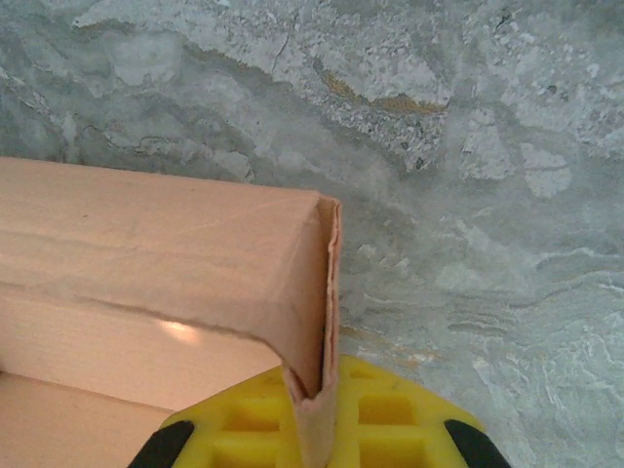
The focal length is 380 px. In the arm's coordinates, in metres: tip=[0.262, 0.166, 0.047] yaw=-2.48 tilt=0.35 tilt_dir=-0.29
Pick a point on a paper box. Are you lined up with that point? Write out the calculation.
Paper box: at (195, 253)
Where the gripper would land: (338, 325)
Gap right in the picture ≈ -0.021 m
Gap up in the picture ≈ 0.034 m
Picture right, in the arm's axes = (cos(yaw), sin(yaw)) = (cos(-2.48), sin(-2.48)) = (-0.789, -0.614)
Picture up, in the arm's axes = (-sin(yaw), cos(yaw)) = (0.614, -0.789)
Move = gap right × picture right + gap up × picture up = -0.021 × (-0.789, -0.614) + 0.034 × (0.614, -0.789) = (0.037, -0.014) m
New position = tip + move = (0.262, 0.166) + (0.037, -0.014) = (0.299, 0.152) m
Distance to move = √(0.037² + (-0.014)²) = 0.040 m
Lined up (within 0.02 m)? 0.040 ≥ 0.02, so no
